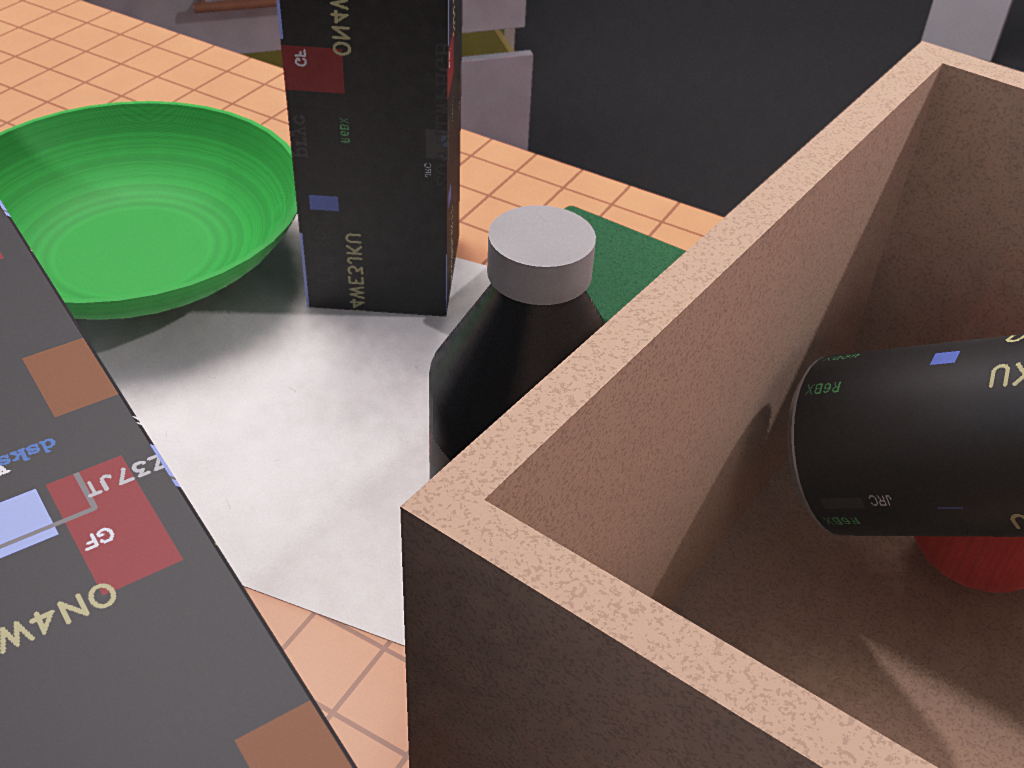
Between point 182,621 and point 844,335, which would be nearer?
point 182,621

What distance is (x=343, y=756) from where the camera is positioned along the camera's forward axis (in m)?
0.157

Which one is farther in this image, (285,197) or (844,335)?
(285,197)

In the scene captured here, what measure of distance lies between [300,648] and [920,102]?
11.88 inches

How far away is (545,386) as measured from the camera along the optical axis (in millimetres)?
274

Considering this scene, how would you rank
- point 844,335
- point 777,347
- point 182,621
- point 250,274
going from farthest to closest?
point 250,274
point 844,335
point 777,347
point 182,621

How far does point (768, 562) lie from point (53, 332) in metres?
0.310

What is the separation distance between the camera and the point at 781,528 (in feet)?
1.525

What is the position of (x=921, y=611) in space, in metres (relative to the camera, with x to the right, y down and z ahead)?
(0.158, 0.088, 0.436)

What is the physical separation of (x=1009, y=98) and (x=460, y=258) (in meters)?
0.286

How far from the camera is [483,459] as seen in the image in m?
0.254

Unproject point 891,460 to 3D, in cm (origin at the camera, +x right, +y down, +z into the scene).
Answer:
(12.3, 2.5, 36.8)

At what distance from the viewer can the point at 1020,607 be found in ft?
1.443

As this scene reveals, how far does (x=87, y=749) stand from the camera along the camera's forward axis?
0.157m

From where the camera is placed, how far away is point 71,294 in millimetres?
556

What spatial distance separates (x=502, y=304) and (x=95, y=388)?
0.136 m

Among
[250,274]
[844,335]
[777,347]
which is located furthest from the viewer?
[250,274]

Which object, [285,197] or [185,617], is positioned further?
[285,197]

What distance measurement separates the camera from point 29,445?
199mm

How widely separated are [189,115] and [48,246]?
108 mm

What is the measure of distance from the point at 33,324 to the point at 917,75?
1.039 ft

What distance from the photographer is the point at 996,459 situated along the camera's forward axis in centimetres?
34.6

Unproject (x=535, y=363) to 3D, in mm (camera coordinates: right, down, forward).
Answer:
(7, -6, 321)
